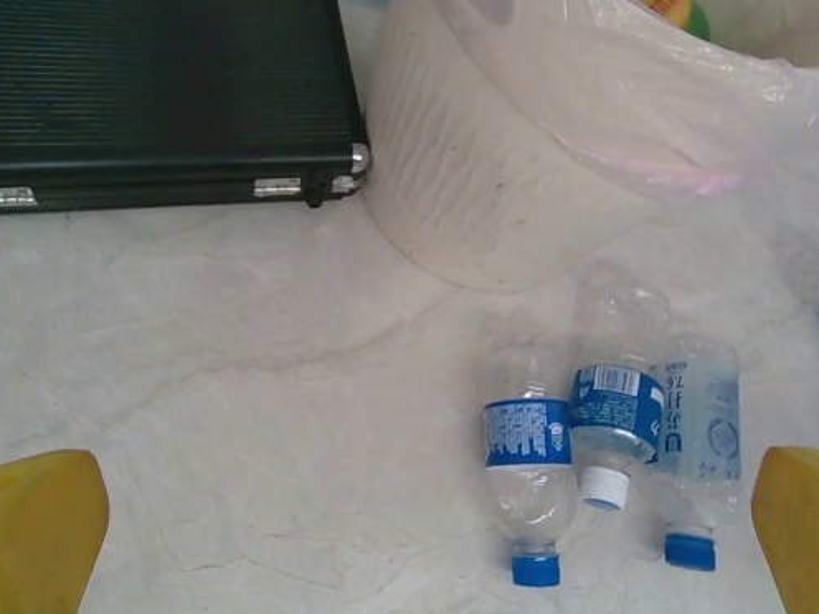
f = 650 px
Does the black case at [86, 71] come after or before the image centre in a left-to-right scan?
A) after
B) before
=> B
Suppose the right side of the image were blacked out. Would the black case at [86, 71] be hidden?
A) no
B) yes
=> A
